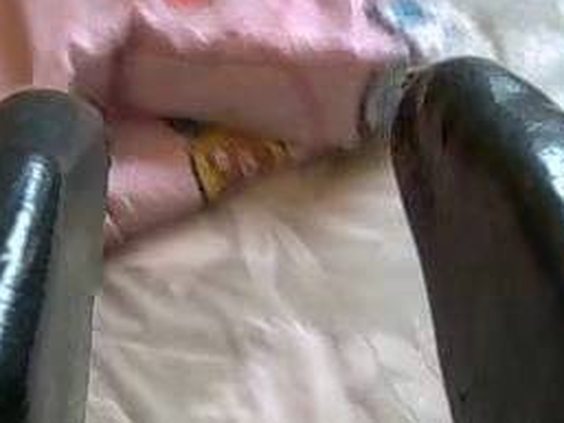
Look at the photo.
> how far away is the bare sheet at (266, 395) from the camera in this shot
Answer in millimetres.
461 millimetres
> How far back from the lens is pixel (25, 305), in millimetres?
66 millimetres
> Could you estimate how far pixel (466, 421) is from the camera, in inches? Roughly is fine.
3 inches
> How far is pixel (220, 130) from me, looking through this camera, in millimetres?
572 millimetres
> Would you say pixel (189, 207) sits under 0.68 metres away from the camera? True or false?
True
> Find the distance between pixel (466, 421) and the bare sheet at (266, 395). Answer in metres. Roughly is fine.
0.38 metres
